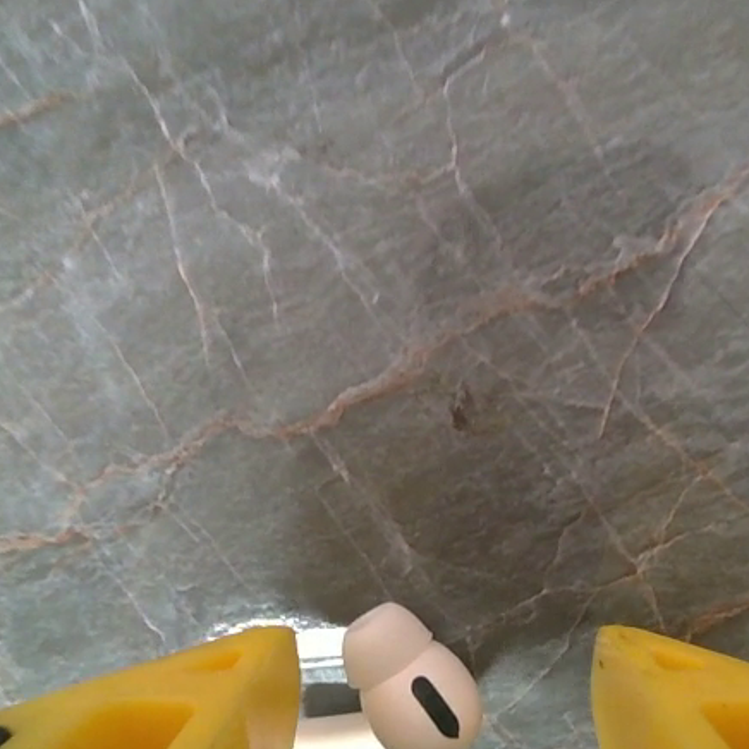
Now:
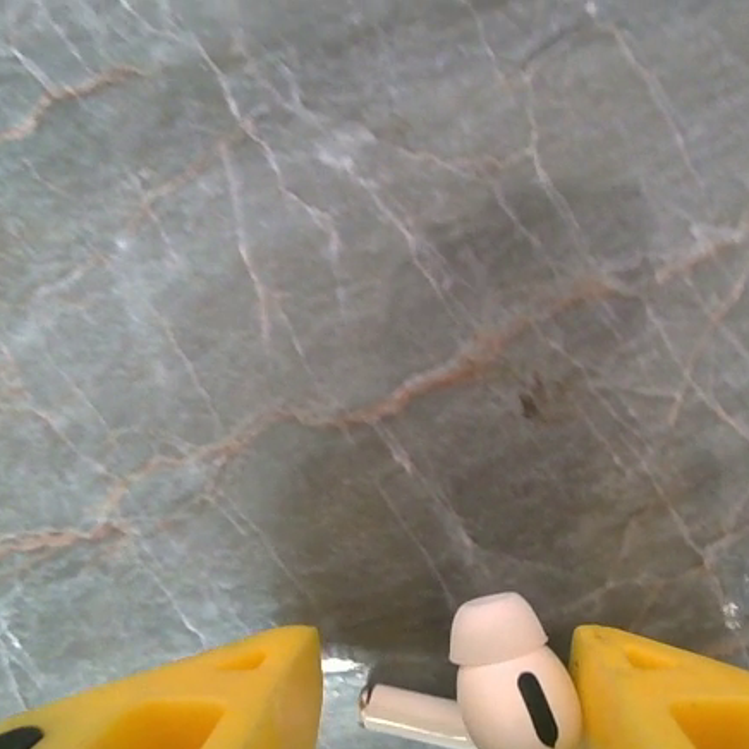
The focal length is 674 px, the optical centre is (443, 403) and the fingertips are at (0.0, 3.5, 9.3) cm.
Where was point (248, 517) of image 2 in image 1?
[198, 523]
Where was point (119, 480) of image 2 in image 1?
[78, 487]
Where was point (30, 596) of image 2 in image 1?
[3, 596]
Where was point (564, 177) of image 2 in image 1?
[485, 191]
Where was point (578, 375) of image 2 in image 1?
[505, 387]
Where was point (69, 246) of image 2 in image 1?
[20, 266]
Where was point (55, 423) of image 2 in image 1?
[17, 434]
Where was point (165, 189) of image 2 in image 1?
[105, 210]
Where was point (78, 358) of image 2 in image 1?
[34, 372]
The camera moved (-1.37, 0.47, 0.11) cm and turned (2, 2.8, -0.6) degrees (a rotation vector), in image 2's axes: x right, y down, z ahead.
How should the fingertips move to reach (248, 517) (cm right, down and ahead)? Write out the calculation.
Match in image 1: (198, 523)
Lens distortion: small
Without the rotation = (198, 523) rotated by (-2, -2.8, 0.6) degrees = (157, 547)
Disparity in x = 157 - 248 = -91 px
Pixels from centre = 157 - 443 = -286 px
Depth = (focal length * move right - pixels from centre * move ahead) / disparity = (674 * (-1.37) - (-286) * 0.11) / (-91) = (-923.38 - (-31.46)) / (-91) = -891.92 / (-91) = 9.8 cm
Right of the camera = (x - centre x) * depth / focal length = (248 - 443) * 9.8 / 674 = -2.8 cm
Down from the camera = (y - centre y) * depth / focal length = (517 - 403) * 9.8 / 674 = 1.7 cm
Offset = (right, down, depth) - fingertips = (-2.8, 1.7, 9.8) - (0.0, 3.5, 9.3) = (-2.8, -1.8, 0.5) cm
Is that point where the fingertips would close? maybe
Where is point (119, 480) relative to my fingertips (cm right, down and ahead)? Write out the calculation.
Match in image 1: (78, 487)
Lens distortion: small
Without the rotation = (78, 487) rotated by (-2, -2.8, 0.6) degrees = (31, 510)
Disparity in x = 31 - 119 = -88 px
Pixels from centre = 31 - 443 = -412 px
Depth = (focal length * move right - pixels from centre * move ahead) / disparity = (674 * (-1.37) - (-412) * 0.11) / (-88) = (-923.38 - (-45.32)) / (-88) = -878.06 / (-88) = 10.0 cm
Right of the camera = (x - centre x) * depth / focal length = (119 - 443) * 10.0 / 674 = -4.8 cm
Down from the camera = (y - centre y) * depth / focal length = (480 - 403) * 10.0 / 674 = 1.1 cm
Offset = (right, down, depth) - fingertips = (-4.8, 1.1, 10.0) - (0.0, 3.5, 9.3) = (-4.8, -2.4, 0.7) cm
Is that point where the fingertips would close? no
